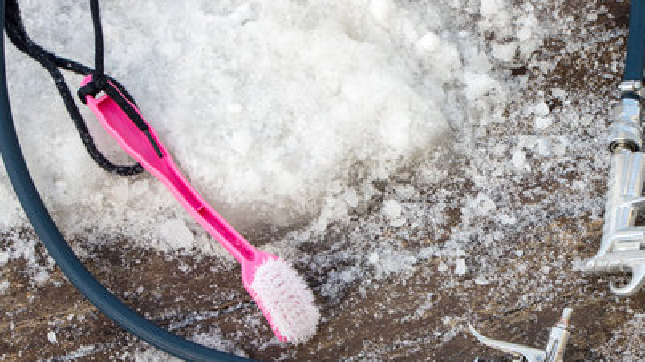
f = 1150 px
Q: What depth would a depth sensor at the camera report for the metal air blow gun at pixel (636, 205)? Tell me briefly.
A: The metal air blow gun at pixel (636, 205) sits 80.4 centimetres from the camera.
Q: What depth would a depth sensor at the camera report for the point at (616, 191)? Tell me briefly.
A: The point at (616, 191) sits 81.3 centimetres from the camera.
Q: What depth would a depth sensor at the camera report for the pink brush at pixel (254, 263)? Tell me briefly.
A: The pink brush at pixel (254, 263) sits 81.4 centimetres from the camera.
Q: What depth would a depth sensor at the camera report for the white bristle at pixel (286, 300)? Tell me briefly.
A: The white bristle at pixel (286, 300) sits 79.9 centimetres from the camera.
